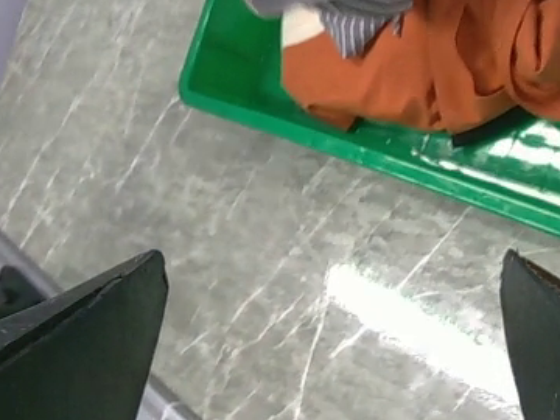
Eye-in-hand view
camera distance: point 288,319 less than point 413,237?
No
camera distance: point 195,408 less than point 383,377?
No
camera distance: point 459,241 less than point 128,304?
No
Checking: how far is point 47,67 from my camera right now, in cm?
Depth: 72.8 centimetres.
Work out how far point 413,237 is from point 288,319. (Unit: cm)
Around 11.6 centimetres, point to point.
